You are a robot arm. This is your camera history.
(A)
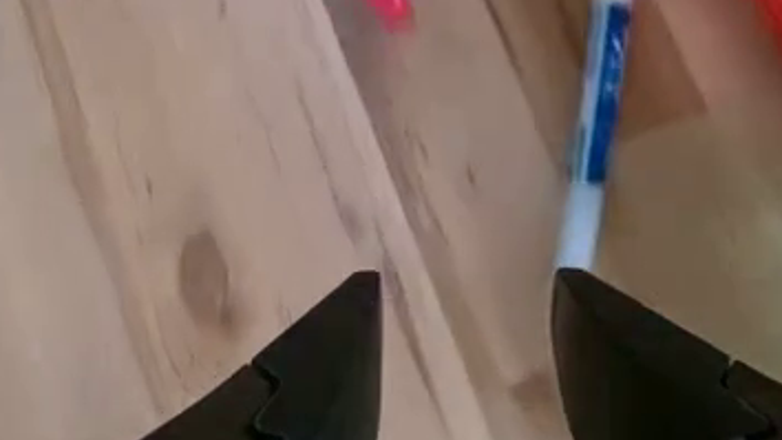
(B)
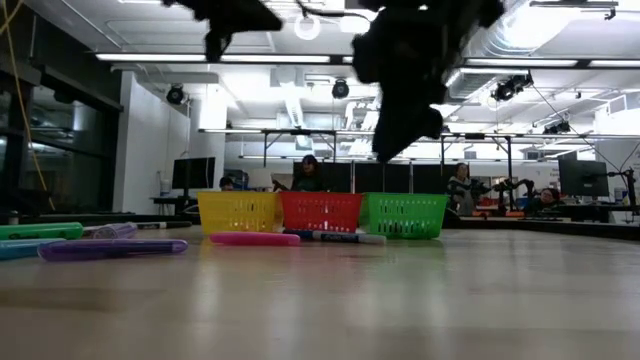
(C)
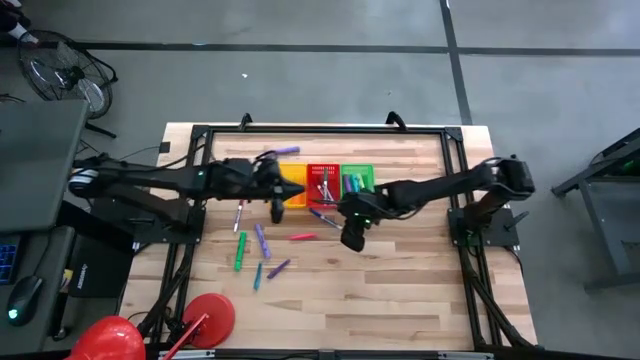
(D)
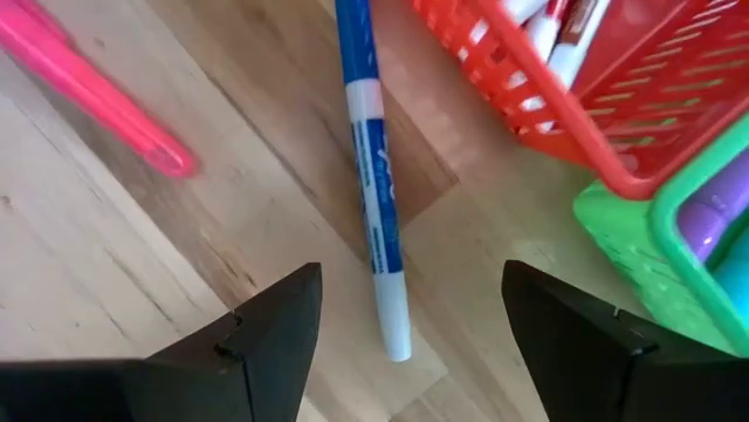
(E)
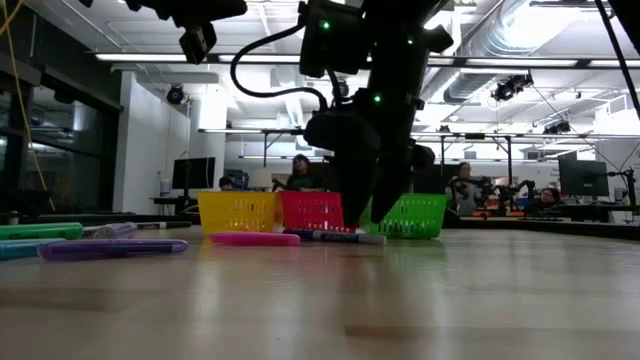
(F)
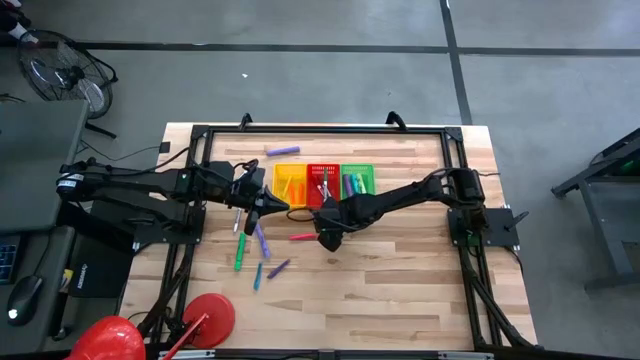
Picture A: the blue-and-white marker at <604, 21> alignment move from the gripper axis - 0.042 metres right; 0.027 metres up
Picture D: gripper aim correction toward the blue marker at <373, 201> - 0.013 metres left; 0.016 metres up
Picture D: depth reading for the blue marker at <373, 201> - 0.120 metres
